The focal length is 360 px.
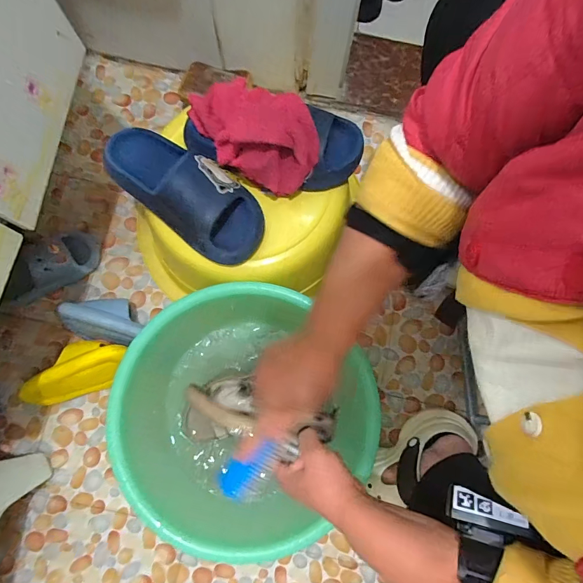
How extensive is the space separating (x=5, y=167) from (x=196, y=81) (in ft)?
1.446

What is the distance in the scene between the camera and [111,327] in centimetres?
62.6

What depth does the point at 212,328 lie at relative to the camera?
0.706 m

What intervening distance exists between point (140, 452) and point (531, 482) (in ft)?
1.747

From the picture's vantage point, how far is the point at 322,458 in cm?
38.4

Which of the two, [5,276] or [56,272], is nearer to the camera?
[5,276]

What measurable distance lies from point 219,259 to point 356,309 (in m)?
0.267

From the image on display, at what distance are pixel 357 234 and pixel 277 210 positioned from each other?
25.9 centimetres

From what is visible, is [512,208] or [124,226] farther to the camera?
[124,226]

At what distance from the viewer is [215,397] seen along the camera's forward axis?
17.61 inches

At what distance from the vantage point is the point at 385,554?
0.320 metres

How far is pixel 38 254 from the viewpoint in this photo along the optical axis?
0.654 meters

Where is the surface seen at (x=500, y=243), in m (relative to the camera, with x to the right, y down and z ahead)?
(0.125, -0.028, 0.216)

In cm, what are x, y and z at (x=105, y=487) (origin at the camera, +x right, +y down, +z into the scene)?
(-33.5, 35.5, 64.3)

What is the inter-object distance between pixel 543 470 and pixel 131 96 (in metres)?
0.912

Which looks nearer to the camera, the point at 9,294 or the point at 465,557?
the point at 465,557

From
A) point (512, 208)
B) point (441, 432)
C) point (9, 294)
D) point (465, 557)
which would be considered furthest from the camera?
point (9, 294)

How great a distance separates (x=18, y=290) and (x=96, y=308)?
161 millimetres

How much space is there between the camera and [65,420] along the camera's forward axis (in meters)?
0.666

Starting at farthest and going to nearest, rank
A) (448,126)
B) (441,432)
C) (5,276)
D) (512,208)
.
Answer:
(441,432), (5,276), (448,126), (512,208)

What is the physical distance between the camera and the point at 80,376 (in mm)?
624

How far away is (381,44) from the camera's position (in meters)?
0.836

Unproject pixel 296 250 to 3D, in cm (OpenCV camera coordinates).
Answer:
(0.8, -6.5, 58.5)
